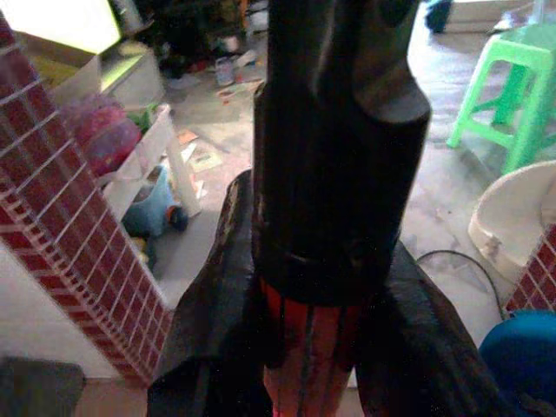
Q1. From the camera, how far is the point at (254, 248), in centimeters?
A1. That's 6.1 cm.

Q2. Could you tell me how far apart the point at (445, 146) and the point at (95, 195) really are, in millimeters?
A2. Straight line: 1221 mm.

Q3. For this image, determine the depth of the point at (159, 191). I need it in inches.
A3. Somewhere near 44.7 in.

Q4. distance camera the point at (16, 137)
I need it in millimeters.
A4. It's about 480 mm away.

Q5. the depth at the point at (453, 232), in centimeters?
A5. 101.8 cm.

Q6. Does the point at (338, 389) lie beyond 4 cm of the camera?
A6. yes

